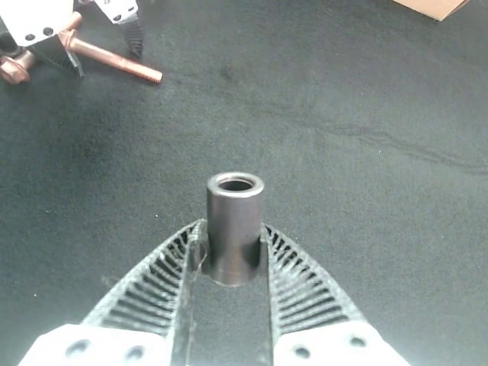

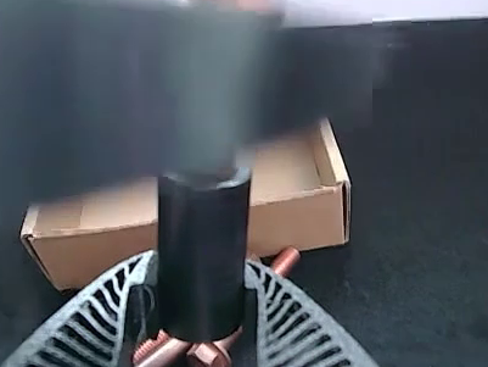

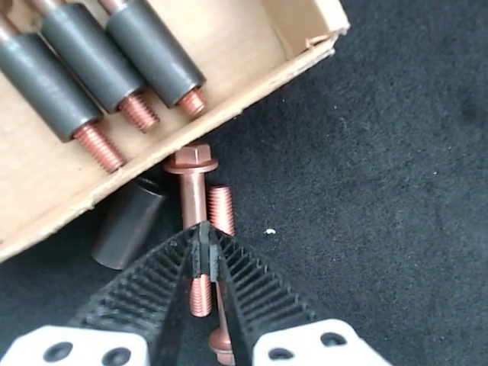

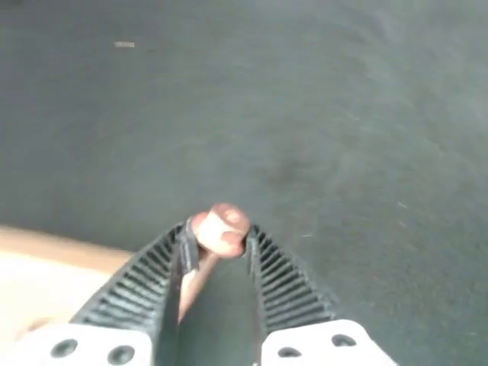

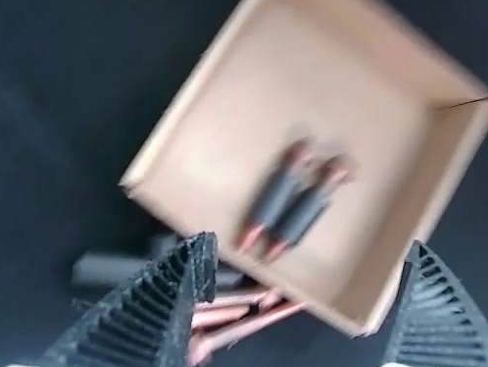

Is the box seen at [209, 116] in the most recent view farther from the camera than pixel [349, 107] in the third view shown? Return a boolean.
true
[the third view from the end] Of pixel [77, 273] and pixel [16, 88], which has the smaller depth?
pixel [16, 88]
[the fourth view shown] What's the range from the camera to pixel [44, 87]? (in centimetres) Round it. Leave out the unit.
20
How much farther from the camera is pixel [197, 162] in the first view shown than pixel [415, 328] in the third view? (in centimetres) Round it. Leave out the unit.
8
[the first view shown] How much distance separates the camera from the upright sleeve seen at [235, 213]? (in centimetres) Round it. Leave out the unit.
12
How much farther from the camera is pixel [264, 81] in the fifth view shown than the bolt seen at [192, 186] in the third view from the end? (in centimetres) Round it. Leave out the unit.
13
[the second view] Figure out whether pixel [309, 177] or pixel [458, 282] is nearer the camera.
pixel [458, 282]
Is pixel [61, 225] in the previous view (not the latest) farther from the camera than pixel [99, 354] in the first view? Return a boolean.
true
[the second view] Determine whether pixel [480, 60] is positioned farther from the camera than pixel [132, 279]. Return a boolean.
true
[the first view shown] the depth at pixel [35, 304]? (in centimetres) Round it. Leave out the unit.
21
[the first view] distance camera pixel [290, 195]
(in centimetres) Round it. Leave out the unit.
28
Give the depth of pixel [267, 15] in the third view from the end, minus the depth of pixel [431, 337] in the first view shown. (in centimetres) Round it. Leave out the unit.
-13
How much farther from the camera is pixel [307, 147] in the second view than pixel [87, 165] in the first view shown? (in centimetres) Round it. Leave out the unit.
9
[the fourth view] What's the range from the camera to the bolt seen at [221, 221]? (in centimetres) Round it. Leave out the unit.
12
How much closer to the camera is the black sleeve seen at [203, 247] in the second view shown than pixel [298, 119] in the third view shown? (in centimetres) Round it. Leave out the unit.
4
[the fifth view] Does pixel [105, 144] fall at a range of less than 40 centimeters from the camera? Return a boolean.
true
